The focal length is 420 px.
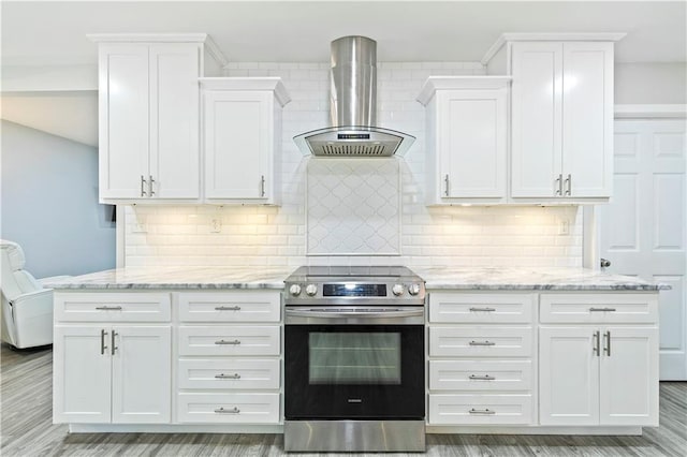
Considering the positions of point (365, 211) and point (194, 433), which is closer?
point (194, 433)

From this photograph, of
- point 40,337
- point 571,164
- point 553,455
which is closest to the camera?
point 553,455

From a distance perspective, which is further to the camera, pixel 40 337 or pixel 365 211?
pixel 40 337

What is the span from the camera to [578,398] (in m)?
2.37

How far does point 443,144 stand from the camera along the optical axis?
281 cm

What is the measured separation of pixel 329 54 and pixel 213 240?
163 centimetres

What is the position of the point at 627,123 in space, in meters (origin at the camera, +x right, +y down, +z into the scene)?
(2.19, -0.81, 3.25)

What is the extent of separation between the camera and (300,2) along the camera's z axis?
2381mm

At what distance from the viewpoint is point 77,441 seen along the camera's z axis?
7.93 feet

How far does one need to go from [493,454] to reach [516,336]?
25.5 inches

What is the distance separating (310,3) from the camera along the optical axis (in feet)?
7.86

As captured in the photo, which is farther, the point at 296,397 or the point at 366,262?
the point at 366,262

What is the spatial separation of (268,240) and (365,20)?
5.43 feet

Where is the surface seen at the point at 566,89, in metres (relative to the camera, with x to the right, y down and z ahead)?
(1.46, -0.91, 2.76)

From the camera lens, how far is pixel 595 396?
236cm

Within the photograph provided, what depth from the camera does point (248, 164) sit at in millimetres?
2793

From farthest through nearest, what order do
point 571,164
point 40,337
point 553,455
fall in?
1. point 40,337
2. point 571,164
3. point 553,455

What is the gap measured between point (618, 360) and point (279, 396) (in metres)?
1.91

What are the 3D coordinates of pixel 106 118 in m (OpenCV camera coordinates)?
(-1.56, -0.73, 2.77)

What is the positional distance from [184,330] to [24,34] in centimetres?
227

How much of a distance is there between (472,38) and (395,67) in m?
0.61

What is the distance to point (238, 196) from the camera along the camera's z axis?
9.19 feet

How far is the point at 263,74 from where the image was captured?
3.22m
